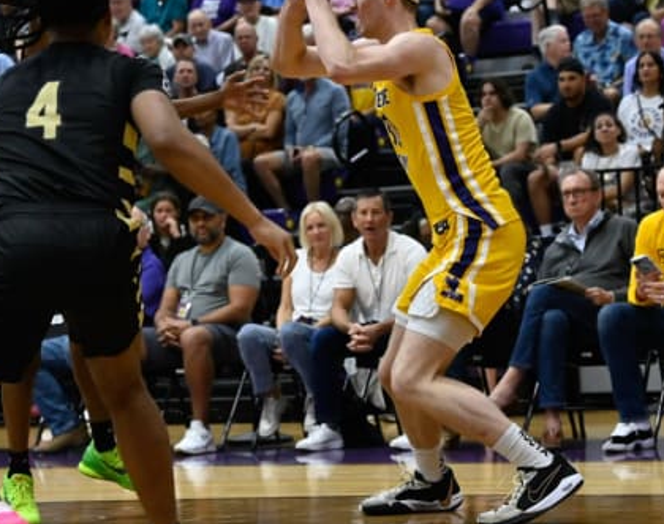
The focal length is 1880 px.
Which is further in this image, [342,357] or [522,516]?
[342,357]

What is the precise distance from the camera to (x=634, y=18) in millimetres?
14905

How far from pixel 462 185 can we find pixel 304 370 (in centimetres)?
447

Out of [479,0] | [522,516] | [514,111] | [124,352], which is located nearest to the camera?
[124,352]

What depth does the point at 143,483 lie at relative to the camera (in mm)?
5147

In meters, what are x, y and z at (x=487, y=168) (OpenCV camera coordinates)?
(0.54, -0.33, 6.56)

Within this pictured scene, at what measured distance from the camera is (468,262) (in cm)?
644

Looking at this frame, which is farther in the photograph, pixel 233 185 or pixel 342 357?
pixel 342 357

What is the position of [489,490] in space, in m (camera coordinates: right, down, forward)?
(0.65, 0.94, 7.79)

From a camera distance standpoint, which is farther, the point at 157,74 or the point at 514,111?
the point at 514,111

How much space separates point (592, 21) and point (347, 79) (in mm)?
8143

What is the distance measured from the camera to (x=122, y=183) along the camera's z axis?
5.04 m

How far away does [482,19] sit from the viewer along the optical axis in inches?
616

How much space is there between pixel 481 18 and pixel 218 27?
257 cm

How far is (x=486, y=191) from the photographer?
256 inches

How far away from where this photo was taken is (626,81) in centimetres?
1306

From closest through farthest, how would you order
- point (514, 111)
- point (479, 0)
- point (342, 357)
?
point (342, 357) < point (514, 111) < point (479, 0)

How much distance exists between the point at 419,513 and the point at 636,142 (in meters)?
6.10

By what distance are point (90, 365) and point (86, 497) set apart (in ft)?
10.7

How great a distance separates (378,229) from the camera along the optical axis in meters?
10.5

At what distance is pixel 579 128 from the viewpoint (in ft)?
42.7

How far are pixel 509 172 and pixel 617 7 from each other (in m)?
3.21

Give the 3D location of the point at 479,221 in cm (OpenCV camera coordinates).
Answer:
(51, -14, 646)
